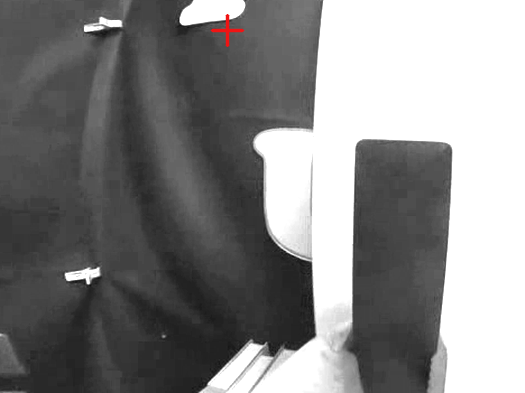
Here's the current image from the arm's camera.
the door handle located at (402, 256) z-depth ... 0.12 meters
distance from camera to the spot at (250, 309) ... 0.71 meters
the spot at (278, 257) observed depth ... 0.67 meters
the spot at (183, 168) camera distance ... 0.75 meters
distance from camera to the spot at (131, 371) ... 0.85 meters
